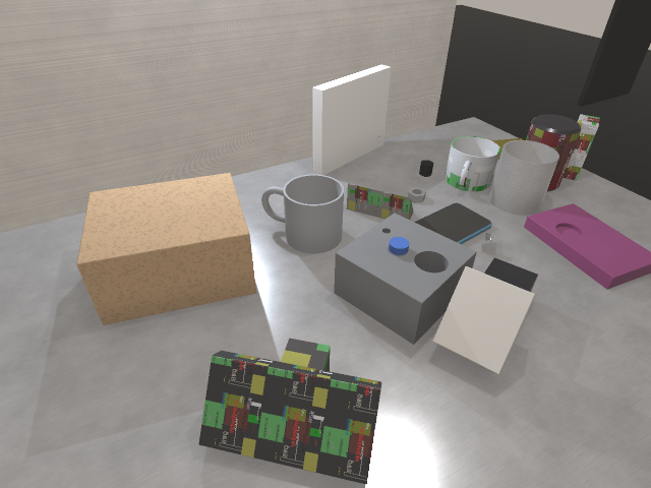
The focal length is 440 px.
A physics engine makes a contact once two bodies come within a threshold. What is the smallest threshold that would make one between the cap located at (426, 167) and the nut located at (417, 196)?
0.065 m.
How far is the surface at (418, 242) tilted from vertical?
90 degrees.
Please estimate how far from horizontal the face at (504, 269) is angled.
0 degrees.
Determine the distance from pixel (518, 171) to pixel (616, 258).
0.177 m.
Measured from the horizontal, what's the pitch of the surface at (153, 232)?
0 degrees.
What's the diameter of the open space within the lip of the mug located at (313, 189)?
0.076 m.
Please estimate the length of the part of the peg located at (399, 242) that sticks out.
0.010 m.
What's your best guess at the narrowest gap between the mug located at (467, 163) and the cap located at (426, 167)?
0.024 m.
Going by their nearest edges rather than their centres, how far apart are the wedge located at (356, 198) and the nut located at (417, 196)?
0.026 m.
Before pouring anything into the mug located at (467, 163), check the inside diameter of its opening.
0.075 m.
